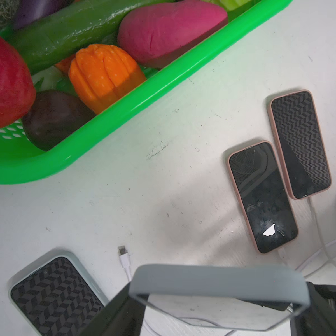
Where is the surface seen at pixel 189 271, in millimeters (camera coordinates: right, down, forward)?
(8, 35, 65)

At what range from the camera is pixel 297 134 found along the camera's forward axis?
0.845 ft

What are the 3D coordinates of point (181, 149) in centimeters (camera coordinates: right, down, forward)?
(2.2, -2.4, 26.7)

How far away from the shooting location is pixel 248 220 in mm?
256

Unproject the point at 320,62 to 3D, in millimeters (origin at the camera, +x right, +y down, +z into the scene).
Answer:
(249, -162, 273)

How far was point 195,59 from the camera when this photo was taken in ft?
0.571

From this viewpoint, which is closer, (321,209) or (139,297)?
(139,297)

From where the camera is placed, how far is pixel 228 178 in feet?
0.875

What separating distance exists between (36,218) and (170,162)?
177 mm

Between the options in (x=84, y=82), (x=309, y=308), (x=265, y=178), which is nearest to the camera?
(x=309, y=308)

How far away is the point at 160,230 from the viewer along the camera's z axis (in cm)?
26.4

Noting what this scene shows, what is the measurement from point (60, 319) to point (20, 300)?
50 millimetres

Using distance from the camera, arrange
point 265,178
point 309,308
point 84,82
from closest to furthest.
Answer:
point 309,308, point 84,82, point 265,178

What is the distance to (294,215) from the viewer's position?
25.7 centimetres

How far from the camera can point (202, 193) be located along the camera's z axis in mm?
266

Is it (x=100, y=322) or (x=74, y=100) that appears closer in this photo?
(x=100, y=322)

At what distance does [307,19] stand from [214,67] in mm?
178

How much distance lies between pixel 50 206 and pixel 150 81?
19.6 centimetres

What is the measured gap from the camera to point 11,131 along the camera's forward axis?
0.203m

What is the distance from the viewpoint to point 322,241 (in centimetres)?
25.8

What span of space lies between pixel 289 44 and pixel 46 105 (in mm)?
337

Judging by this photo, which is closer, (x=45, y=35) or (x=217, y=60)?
(x=45, y=35)

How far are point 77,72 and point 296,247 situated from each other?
0.353m
